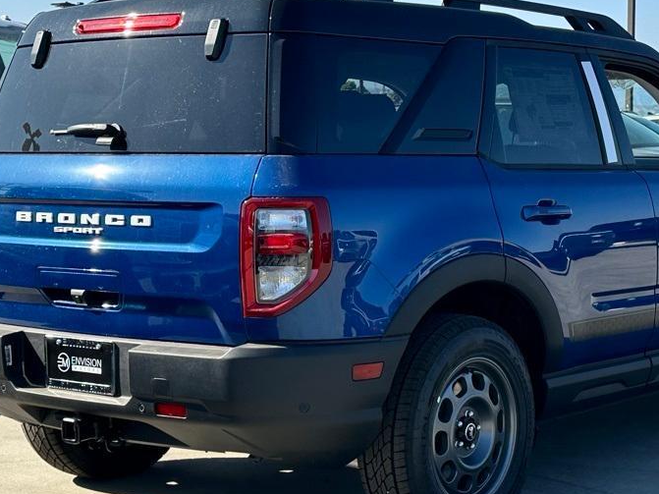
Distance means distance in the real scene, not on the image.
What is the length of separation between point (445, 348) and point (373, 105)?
88cm

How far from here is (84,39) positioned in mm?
4927

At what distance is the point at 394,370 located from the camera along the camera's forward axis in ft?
14.7

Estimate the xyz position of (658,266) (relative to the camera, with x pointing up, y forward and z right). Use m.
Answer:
(-0.08, 5.69, 1.42)

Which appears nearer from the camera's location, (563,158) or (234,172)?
(234,172)

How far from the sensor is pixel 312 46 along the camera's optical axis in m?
4.47

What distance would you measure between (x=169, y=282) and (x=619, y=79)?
256cm

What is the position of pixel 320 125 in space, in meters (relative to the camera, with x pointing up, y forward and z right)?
(0.40, 4.40, -0.03)

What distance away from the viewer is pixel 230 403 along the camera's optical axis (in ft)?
13.9

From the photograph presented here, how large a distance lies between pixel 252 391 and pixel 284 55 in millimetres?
1102

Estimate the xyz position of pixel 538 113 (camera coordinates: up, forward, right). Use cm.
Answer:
(54, 533, 84)

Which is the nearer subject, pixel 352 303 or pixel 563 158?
pixel 352 303

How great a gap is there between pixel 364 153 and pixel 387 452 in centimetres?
102

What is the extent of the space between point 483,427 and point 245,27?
1711 millimetres

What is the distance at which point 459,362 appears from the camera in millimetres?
4735

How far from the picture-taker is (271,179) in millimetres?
4234

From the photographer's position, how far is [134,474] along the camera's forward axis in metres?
5.94

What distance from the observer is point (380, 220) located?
4.42 metres

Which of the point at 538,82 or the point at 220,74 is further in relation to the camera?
the point at 538,82

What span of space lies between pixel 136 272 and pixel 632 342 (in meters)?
2.29

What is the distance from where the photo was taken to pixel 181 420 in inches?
173
